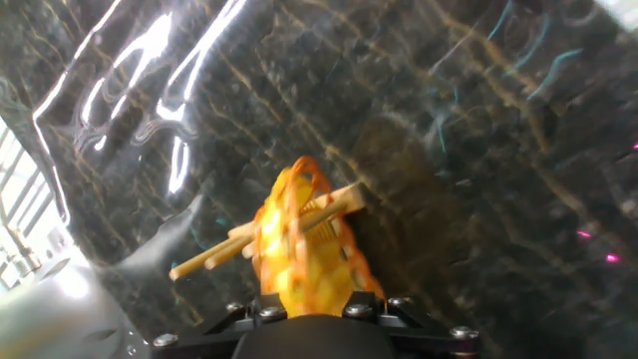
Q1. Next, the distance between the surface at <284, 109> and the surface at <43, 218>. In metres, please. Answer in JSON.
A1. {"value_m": 0.463}

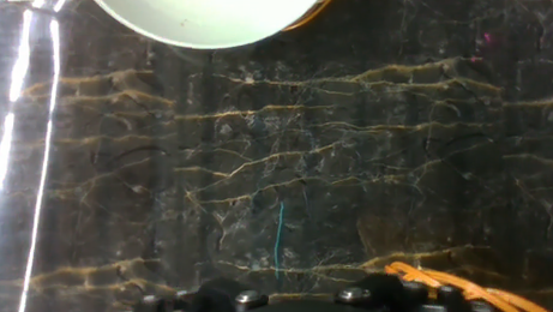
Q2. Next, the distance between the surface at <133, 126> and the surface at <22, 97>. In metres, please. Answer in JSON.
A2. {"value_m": 0.087}

